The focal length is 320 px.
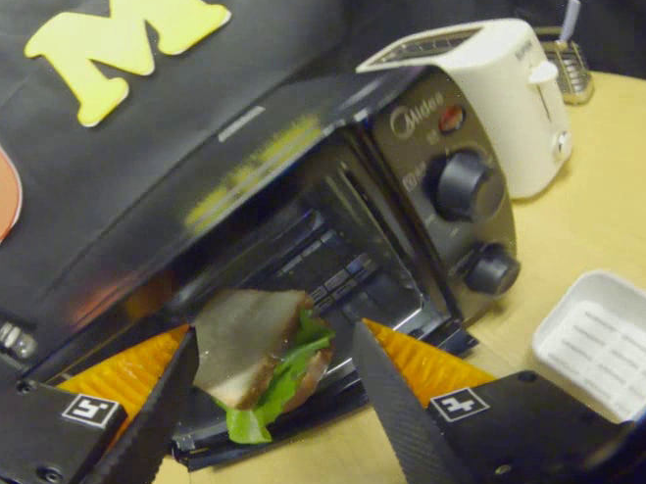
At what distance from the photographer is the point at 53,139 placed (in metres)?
0.377

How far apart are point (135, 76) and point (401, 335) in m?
0.562

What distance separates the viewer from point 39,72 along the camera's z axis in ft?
1.033

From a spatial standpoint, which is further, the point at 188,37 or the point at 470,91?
the point at 188,37

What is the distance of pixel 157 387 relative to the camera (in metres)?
0.085

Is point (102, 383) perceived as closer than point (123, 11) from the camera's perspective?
Yes

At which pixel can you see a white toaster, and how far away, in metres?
[493, 97], 0.197 metres

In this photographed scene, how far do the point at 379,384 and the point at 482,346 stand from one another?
0.138 m

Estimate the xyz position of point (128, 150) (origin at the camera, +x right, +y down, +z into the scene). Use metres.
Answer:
(-0.322, -0.171, 0.437)

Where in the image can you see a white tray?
(616, 341)

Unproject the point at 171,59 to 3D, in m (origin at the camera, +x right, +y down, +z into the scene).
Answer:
(-0.242, -0.347, 0.400)

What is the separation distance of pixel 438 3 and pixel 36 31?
0.858 metres

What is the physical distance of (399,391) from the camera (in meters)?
0.095

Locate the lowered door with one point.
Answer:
[277, 425]

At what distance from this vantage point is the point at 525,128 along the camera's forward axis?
0.648ft

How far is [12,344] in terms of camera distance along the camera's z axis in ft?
0.564

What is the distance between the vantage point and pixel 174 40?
1.270 feet

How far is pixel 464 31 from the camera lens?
22.9 cm

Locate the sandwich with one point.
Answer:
[263, 362]

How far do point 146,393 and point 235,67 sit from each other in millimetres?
532

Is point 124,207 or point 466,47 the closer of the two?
point 466,47
